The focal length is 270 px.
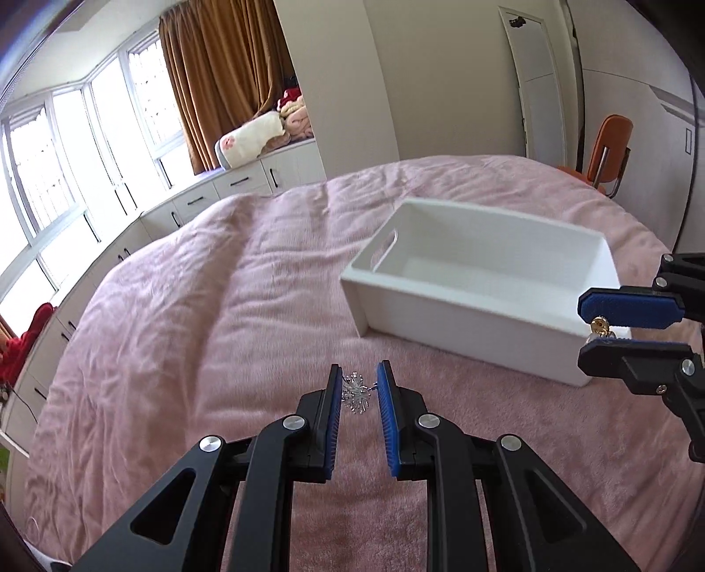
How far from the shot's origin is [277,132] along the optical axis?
1298mm

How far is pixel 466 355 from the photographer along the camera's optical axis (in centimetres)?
27.9

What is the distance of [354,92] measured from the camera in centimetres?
95.6

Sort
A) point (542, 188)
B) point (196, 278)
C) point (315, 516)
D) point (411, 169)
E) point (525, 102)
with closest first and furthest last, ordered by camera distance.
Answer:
point (315, 516), point (196, 278), point (542, 188), point (411, 169), point (525, 102)

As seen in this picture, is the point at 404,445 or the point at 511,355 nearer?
the point at 404,445

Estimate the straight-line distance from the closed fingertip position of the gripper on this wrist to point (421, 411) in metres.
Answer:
0.049

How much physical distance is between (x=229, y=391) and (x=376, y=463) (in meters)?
0.184

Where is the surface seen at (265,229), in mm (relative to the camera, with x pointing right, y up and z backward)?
(-203, 167, -573)

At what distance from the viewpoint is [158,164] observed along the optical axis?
5.657ft

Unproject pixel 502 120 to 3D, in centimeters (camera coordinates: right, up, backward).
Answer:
(84.3, 104.8, -111.1)

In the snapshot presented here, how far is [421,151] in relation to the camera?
1220 mm

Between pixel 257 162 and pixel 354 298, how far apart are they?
1.530 meters

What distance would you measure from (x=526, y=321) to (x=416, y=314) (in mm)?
112

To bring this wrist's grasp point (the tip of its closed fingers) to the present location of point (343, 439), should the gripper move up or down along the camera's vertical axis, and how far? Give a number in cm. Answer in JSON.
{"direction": "down", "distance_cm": 9.6}

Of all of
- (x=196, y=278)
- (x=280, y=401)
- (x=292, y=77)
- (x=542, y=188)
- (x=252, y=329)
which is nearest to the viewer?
(x=280, y=401)

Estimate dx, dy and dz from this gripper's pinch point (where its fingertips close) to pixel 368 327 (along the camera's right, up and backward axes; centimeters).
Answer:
(1.7, 0.6, -20.2)

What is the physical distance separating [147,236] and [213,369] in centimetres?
196.1

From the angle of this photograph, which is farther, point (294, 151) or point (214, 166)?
point (214, 166)

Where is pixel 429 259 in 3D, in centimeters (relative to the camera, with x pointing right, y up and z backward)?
(11.5, 6.9, -40.6)

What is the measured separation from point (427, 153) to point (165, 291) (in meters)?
1.337

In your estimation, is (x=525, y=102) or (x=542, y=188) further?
(x=525, y=102)

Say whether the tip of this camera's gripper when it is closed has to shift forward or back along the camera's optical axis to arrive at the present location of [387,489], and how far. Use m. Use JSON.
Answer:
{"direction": "forward", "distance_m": 0.068}

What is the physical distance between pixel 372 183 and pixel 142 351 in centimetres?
65.8

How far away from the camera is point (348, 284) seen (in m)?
0.275

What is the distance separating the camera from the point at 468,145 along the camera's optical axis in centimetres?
121.7

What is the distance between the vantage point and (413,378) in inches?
10.71

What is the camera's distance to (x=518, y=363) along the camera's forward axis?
240mm
